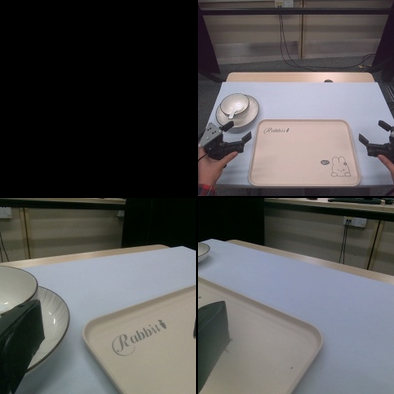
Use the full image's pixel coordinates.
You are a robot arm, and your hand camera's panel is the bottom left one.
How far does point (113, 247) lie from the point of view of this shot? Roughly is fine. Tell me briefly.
Roughly 190 centimeters from the viewpoint.

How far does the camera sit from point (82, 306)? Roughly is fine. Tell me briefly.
It's roughly 29 centimeters from the lens.

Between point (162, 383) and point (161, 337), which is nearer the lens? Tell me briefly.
Point (162, 383) sits closer.

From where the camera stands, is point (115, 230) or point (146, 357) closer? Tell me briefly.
point (146, 357)

